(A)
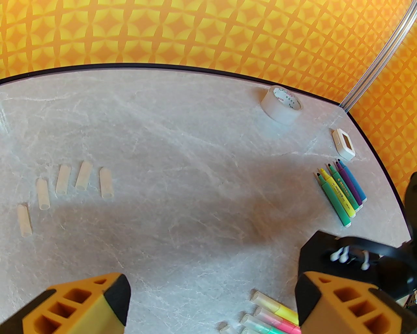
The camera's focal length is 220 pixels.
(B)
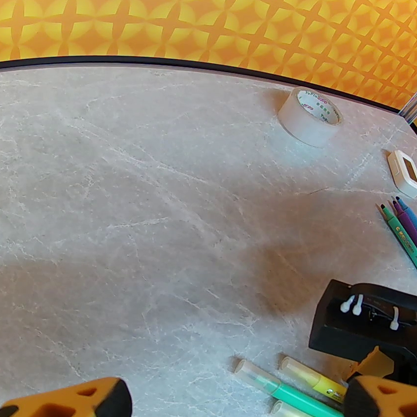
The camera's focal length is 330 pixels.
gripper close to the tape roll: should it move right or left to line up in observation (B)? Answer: Right.
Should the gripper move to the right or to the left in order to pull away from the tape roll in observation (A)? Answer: Left.
